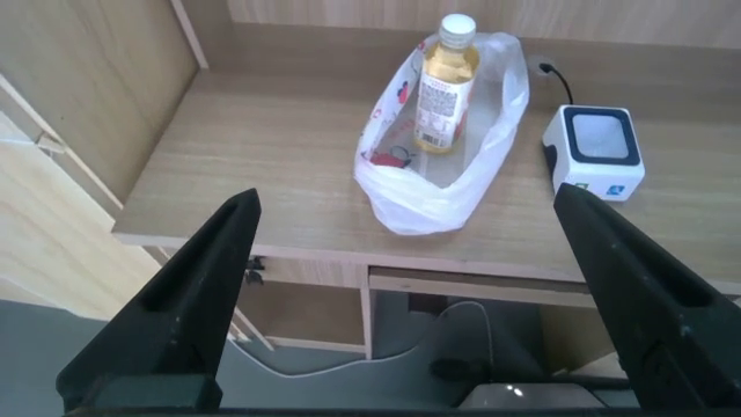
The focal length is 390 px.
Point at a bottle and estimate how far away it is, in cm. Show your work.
Pixel: (452, 58)
Endpoints: (420, 78), (471, 88)
Size in pixels = √((471 - 420)² + (88 - 78)²) = 52 px
Real size ≈ 6.0 cm
Depth = focal length · real size / size in pixels = 390 · 6.0 / 52 = 45.0 cm
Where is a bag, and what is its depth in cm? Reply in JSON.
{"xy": [423, 203], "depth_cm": 40.8}
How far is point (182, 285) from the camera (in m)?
0.091
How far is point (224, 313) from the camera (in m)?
0.099
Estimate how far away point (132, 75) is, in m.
0.504
